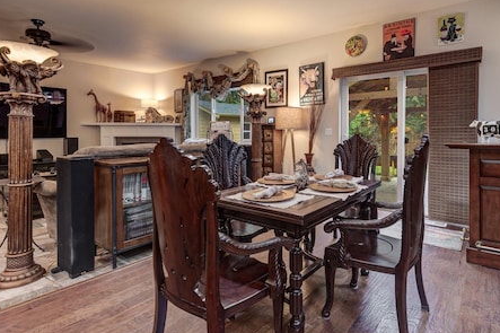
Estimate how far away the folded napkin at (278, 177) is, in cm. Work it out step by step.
Endpoints: (263, 176), (294, 179)
Actual span ≈ 24.6 cm
Span in pixels = √((294 - 263)² + (179 - 176)²) = 31 px
Focal length ≈ 290 px
Distance = focal length × actual span / span in pixels = 290 × 24.6 / 31 = 230.1 cm
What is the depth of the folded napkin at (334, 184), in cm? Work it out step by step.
Endpoints: (316, 182), (356, 184)
Actual span ≈ 27.5 cm
Span in pixels = √((356 - 316)² + (184 - 182)²) = 40 px
Distance = focal length × actual span / span in pixels = 290 × 27.5 / 40 = 199.4 cm
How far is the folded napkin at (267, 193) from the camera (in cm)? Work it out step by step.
Endpoints: (254, 197), (281, 189)
Actual span ≈ 16.5 cm
Span in pixels = √((281 - 254)² + (197 - 189)²) = 28 px
Distance = focal length × actual span / span in pixels = 290 × 16.5 / 28 = 170.9 cm
